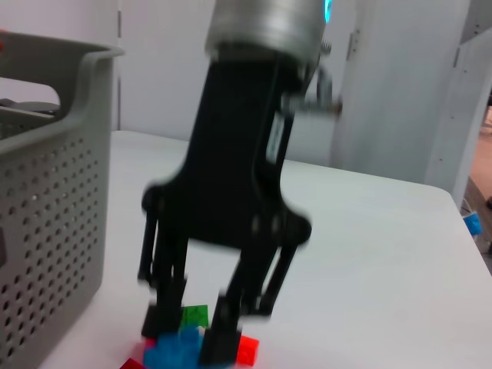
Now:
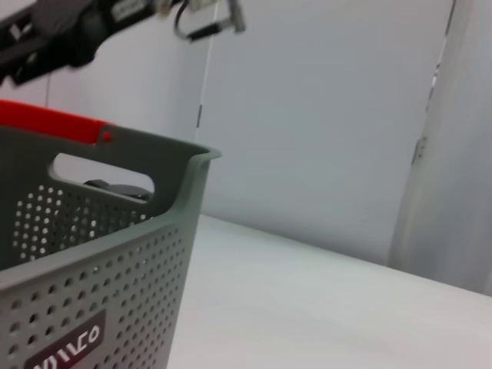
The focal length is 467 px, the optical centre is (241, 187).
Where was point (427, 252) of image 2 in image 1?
[365, 148]
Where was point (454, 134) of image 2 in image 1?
[387, 25]
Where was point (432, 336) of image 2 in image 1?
[368, 225]
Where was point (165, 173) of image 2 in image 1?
[69, 81]
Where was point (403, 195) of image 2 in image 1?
[340, 93]
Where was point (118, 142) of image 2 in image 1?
[11, 51]
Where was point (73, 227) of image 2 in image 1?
out of view
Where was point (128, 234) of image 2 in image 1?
[13, 141]
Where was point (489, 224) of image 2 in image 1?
[423, 114]
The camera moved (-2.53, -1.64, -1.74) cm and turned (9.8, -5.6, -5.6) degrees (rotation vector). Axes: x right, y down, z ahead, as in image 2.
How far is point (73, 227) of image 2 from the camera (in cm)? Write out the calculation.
Match in image 1: out of view, so can't triangulate
Depth ≈ 44.5 cm
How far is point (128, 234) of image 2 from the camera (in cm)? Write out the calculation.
Match in image 1: (13, 141)
Lens distortion: small
Corrected for the turn = (13, 141) rotated by (-9.8, 5.6, 5.6) degrees = (70, 202)
Parallax in x = 70 - 128 = -58 px
Pixels from centre = 70 - 241 = -171 px
Depth = (focal length × move right - pixels from centre × move ahead) / parallax = (467 × (-2.53) - (-171) × (-1.74)) / (-58) = (-1181.51 - 297.54) / (-58) = -1479.05 / (-58) = 25.5 cm
